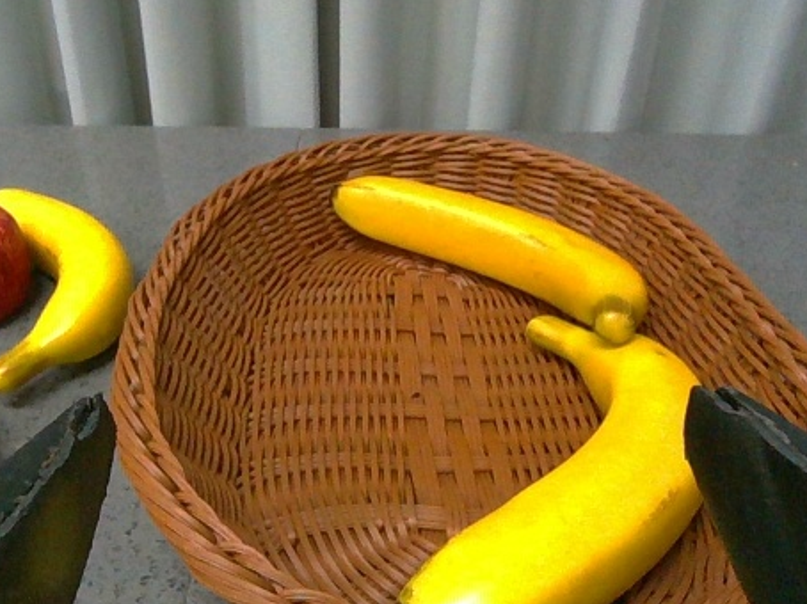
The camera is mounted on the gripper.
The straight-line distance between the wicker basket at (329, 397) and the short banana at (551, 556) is 13.2 cm.
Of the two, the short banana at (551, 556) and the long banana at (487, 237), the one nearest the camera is the short banana.
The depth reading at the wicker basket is 31.9 cm.
